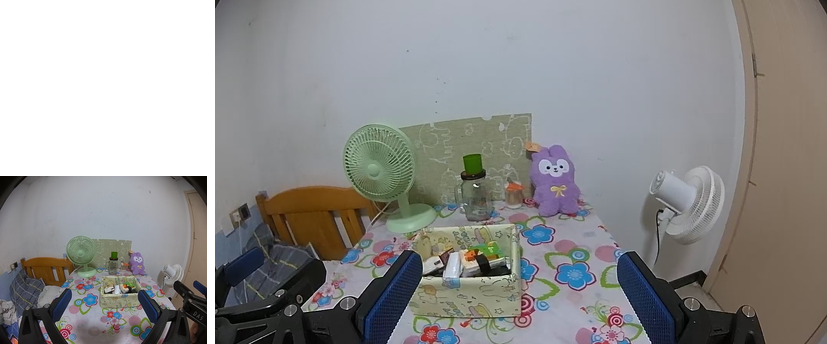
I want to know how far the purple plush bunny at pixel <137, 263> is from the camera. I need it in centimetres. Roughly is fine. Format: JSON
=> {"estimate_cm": 66}
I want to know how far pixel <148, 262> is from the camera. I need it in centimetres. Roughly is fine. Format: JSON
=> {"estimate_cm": 79}
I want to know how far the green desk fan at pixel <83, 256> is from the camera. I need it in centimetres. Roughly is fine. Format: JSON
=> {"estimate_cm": 52}
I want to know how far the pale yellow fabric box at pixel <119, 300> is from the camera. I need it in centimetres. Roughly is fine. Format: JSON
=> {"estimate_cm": 32}
